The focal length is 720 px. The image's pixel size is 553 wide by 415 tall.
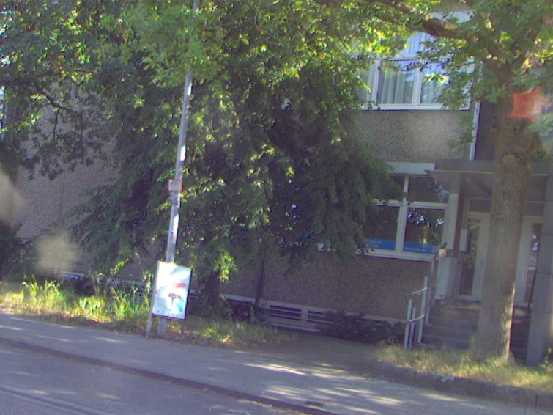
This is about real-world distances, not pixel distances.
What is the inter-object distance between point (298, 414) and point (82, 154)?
51.3 feet

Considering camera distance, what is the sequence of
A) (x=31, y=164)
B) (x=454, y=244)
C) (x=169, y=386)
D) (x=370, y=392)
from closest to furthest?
1. (x=169, y=386)
2. (x=370, y=392)
3. (x=454, y=244)
4. (x=31, y=164)

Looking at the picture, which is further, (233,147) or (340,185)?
(340,185)

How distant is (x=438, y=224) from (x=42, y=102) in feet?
40.2

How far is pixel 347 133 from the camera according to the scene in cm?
1505

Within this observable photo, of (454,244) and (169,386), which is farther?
(454,244)

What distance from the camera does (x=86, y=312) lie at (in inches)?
502

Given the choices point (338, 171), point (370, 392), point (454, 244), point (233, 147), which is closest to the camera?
point (370, 392)

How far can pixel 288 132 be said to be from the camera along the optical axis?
1704cm

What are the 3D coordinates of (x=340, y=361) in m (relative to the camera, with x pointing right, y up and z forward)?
(1.03, -2.47, 12.30)

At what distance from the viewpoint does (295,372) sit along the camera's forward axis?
10342mm

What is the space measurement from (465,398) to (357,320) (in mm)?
8574

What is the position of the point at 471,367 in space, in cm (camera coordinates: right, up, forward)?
(274, -223, 1095)

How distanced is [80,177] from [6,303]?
36.0 feet

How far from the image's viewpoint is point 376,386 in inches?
399

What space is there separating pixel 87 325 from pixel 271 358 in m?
3.34

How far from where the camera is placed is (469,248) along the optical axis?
19775 mm

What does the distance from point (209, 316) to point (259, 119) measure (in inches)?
167

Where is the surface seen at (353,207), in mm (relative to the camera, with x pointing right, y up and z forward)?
(1542, -8, 15649)

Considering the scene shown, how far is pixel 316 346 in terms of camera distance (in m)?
14.9

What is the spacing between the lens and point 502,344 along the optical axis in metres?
11.1

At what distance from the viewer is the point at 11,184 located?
24548mm

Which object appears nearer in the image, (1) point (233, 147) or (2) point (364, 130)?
(1) point (233, 147)
